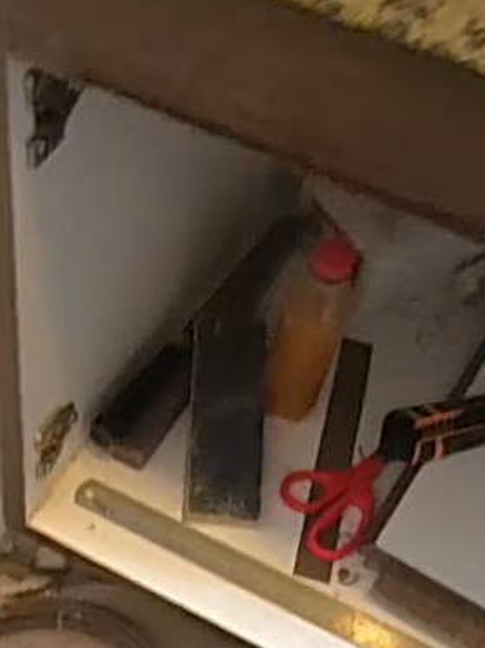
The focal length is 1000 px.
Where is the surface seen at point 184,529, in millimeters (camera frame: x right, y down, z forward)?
(-44, 157, 755)

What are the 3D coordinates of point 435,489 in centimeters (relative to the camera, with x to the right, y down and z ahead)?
(14.9, 12.8, 78.2)

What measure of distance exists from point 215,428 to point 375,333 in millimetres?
210

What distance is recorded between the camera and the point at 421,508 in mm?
774

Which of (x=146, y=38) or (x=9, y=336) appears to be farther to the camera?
(x=9, y=336)

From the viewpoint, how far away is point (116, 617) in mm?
825

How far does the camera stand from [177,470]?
2.590 feet

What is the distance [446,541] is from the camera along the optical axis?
759mm

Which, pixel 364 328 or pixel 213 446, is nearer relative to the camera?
pixel 213 446

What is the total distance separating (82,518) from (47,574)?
0.434 feet

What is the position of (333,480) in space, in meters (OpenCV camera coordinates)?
(0.073, 0.127, 0.810)

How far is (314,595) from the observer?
73.7cm

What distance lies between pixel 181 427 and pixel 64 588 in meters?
0.19

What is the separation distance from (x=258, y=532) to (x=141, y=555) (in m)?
0.09

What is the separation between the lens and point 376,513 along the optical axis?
2.557ft

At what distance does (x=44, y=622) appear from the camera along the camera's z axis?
0.80 m

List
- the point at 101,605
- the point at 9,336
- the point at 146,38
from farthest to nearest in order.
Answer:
the point at 101,605 > the point at 9,336 > the point at 146,38

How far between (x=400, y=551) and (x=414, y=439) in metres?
0.09

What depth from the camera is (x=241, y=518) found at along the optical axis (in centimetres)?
76.1

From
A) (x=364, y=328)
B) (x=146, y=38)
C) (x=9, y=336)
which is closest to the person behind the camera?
(x=146, y=38)

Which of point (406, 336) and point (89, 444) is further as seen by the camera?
point (406, 336)

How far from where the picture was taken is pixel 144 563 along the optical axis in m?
0.74
